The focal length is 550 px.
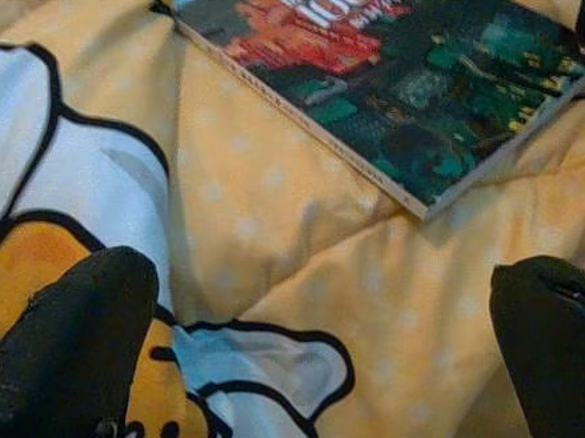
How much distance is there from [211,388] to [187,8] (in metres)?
0.208

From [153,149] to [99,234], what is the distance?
1.89 inches

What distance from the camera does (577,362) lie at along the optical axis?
0.256 ft

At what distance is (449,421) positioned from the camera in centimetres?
25.7

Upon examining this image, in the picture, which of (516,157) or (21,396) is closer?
(21,396)

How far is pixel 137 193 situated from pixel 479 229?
0.154 m

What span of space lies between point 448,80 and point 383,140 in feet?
0.173

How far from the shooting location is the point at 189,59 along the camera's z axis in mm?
285

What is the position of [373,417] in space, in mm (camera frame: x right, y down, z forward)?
(39, 95, 259)

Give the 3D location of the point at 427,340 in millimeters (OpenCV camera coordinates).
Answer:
(61, 56, 249)

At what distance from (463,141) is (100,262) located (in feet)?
0.670

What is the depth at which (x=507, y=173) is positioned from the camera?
266 mm

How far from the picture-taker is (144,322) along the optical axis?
0.100m

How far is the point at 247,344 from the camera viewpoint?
0.814 feet

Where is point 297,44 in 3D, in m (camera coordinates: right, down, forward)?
(0.003, -0.092, 0.292)

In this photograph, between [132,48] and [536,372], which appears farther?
[132,48]

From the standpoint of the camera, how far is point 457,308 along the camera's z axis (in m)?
0.248

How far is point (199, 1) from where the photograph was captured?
1.028 feet

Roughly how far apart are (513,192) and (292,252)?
0.114 m

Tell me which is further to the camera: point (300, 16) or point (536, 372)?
point (300, 16)

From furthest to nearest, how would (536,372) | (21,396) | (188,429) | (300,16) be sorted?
(300,16)
(188,429)
(536,372)
(21,396)

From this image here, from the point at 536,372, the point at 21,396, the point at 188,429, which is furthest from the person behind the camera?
the point at 188,429

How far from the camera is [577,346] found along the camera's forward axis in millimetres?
78
